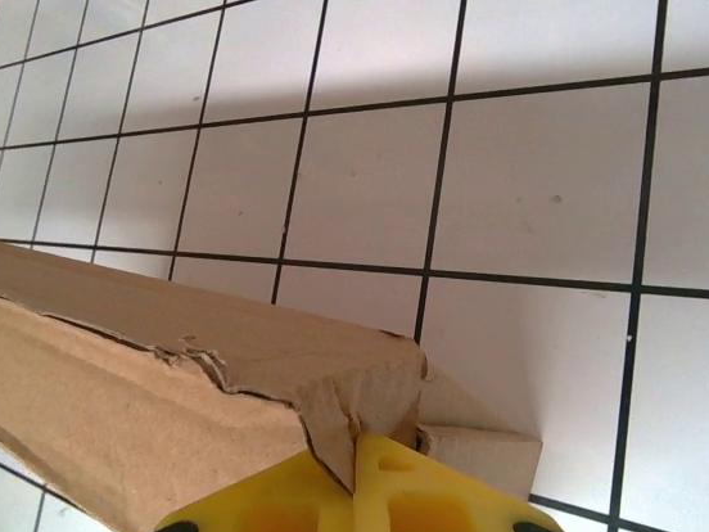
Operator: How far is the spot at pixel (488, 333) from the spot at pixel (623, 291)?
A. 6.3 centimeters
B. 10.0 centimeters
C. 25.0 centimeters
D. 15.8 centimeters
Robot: A.
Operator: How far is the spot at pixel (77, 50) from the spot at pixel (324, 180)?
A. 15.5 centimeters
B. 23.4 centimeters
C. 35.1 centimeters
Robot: C.
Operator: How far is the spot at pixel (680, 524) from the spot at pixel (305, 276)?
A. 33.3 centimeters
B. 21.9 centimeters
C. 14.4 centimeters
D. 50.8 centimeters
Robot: B.
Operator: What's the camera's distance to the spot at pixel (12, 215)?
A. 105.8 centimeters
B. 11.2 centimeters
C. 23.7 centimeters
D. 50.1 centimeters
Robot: D.
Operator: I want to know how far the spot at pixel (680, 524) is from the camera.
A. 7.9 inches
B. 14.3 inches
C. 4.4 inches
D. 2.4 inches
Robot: A.
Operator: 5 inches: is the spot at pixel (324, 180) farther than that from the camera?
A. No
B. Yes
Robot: B.
